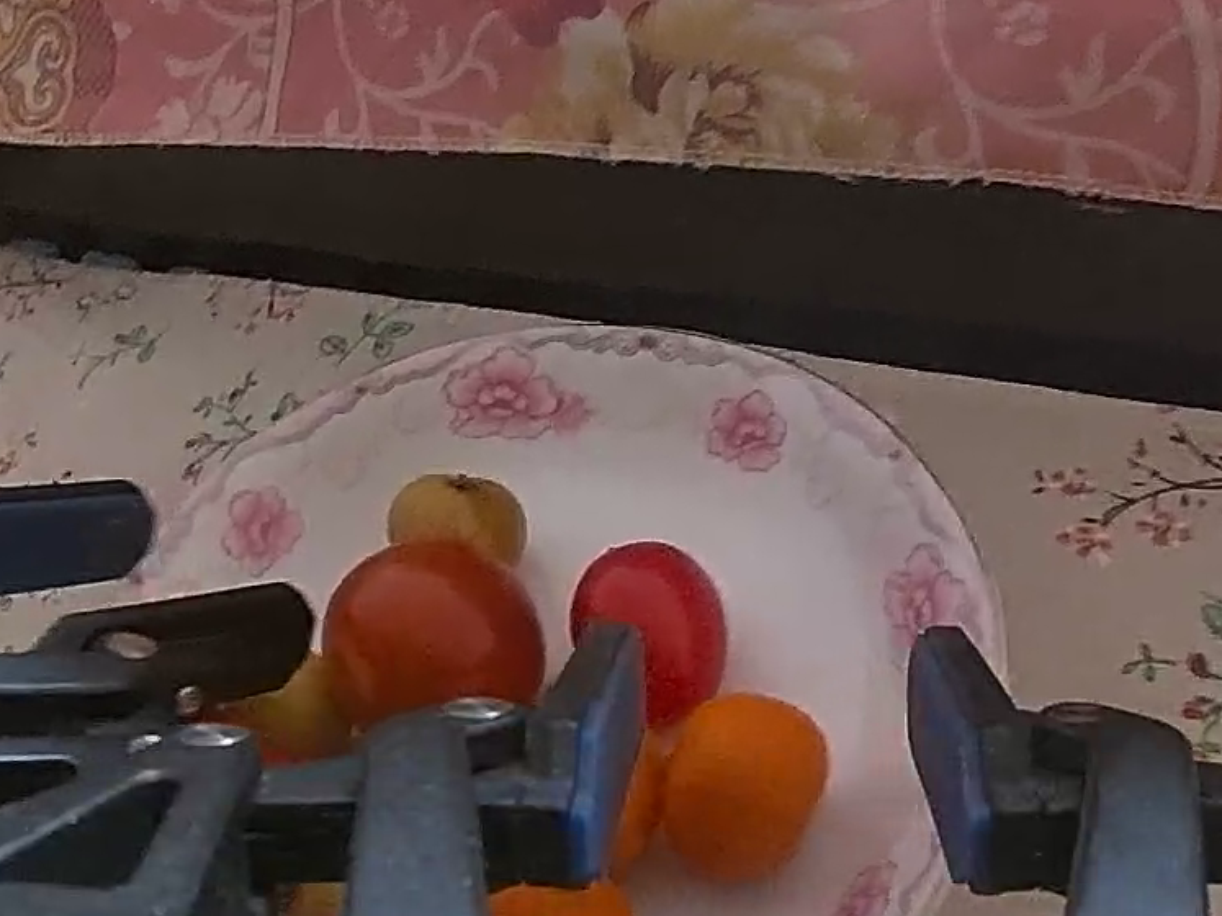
Q1. An arrow in the image starts at the large red tomato at pixel (419, 619) and ends at the small orange at pixel (746, 759). Ignoring vertical movement, which way does it point, right or left?
A1. Right

Q2. Suppose the image were accidentally flipped horizontally. Would the small orange at pixel (746, 759) then show up to the right or left of the large red tomato at pixel (419, 619)?
A2. Left

